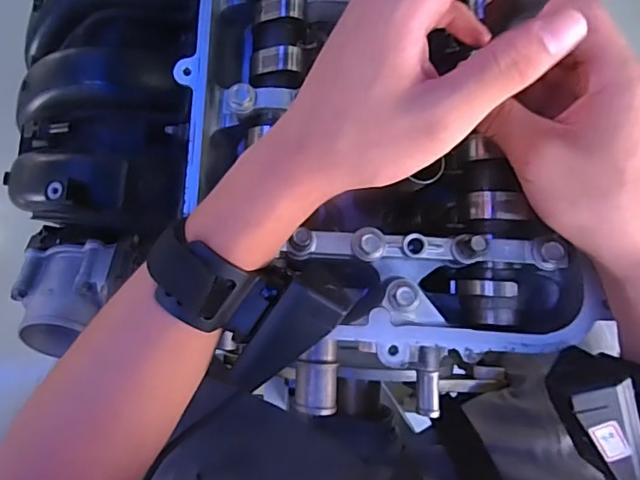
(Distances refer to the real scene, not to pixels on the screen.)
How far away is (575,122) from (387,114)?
0.356 ft

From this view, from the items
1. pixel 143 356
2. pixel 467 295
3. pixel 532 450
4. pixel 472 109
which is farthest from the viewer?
pixel 532 450

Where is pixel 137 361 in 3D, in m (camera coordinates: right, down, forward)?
(-0.088, 0.058, 0.245)

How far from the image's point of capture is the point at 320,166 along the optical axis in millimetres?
223

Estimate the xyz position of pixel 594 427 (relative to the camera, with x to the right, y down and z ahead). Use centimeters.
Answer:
(13.3, 9.1, 28.8)

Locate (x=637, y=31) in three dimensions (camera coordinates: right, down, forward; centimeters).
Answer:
(83.0, -55.9, 145.3)

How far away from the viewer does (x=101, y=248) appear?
0.40m

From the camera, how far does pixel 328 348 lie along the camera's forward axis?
0.42 m

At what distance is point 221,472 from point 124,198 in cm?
24.7

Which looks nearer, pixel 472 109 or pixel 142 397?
pixel 472 109

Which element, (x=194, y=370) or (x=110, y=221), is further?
(x=110, y=221)

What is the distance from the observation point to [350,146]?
0.22 meters

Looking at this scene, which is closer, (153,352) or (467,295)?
(153,352)

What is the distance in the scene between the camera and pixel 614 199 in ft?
0.84

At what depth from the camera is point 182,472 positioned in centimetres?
45.3

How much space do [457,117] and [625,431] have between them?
7.50 inches

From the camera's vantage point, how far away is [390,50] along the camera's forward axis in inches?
7.78

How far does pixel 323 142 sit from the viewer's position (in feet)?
0.73

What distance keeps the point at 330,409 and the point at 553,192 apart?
0.23 metres

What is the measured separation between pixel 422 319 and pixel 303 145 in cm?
13.4

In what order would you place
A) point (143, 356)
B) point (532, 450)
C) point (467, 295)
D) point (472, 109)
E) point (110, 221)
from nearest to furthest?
point (472, 109) < point (143, 356) < point (467, 295) < point (110, 221) < point (532, 450)

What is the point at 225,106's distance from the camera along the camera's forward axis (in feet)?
1.05

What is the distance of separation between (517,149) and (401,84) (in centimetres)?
9.4
